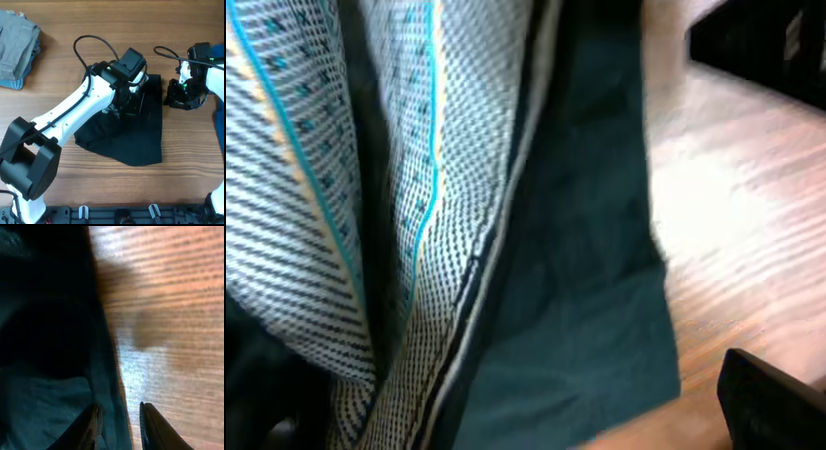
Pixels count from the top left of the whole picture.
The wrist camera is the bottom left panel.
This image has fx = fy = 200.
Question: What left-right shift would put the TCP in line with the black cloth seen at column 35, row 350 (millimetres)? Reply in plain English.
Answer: Lining my fingers up with the black cloth seen at column 35, row 350 takes a sideways move of 58 mm left.

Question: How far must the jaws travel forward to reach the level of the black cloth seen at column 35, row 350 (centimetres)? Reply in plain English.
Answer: The forward offset of the black cloth seen at column 35, row 350 from the gripper's fingertips along the gripper's axis is 4.7 cm.

